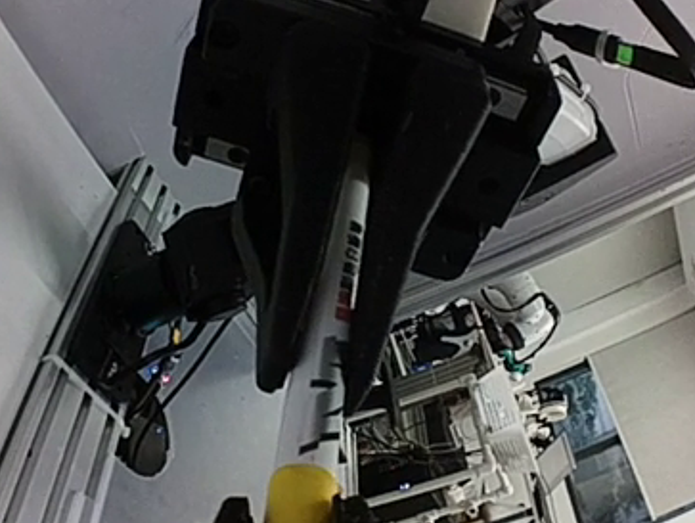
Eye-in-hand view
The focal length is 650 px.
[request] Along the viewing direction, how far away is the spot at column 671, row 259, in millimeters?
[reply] The camera is 4921 millimeters from the spot at column 671, row 259.
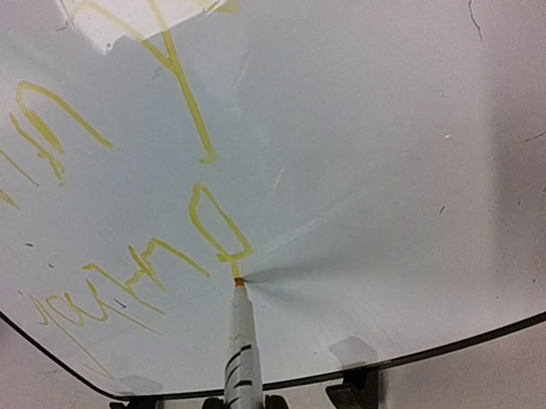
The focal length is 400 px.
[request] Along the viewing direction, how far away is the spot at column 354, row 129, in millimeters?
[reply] The camera is 101 millimeters from the spot at column 354, row 129.
